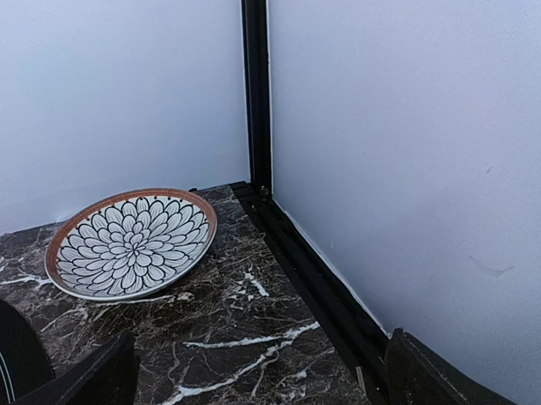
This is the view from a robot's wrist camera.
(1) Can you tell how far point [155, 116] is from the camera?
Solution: Somewhere near 43.0 cm.
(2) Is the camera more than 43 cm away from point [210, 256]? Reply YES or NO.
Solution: NO.
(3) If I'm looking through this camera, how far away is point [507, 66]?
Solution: Roughly 12.0 cm from the viewpoint.
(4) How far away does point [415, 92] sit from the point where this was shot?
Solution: 19.5 cm.
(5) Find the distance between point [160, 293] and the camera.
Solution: 28.0 cm, roughly.
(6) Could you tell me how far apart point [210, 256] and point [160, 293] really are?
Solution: Just about 7.4 cm.
